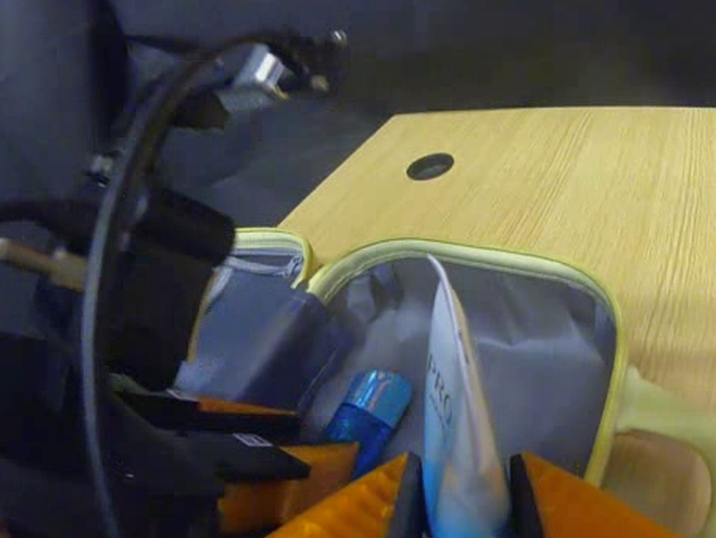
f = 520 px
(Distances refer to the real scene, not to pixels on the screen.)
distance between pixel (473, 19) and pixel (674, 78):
8.6 inches.
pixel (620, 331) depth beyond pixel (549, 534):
4.7 inches.
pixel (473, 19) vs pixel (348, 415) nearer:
Pixel (348, 415).
